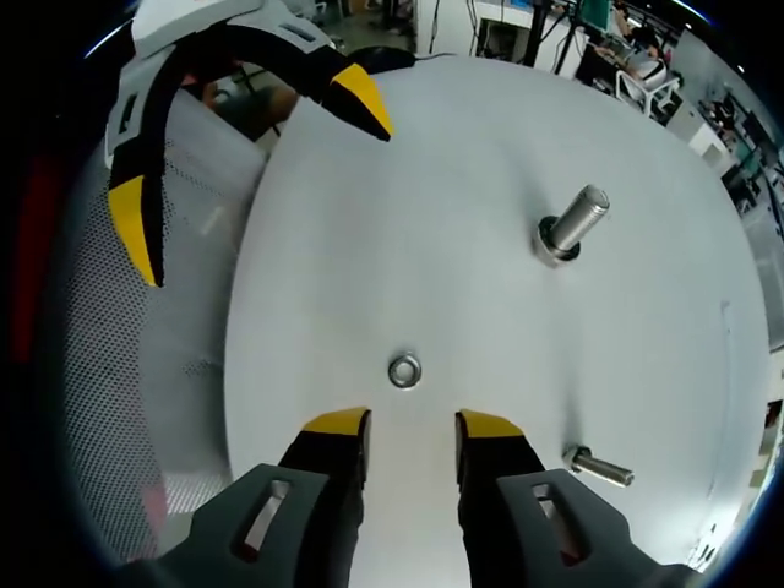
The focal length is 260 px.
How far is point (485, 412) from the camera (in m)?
0.138
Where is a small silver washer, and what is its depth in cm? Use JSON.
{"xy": [404, 370], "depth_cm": 14.7}
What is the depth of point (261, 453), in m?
0.133
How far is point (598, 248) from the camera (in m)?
0.166
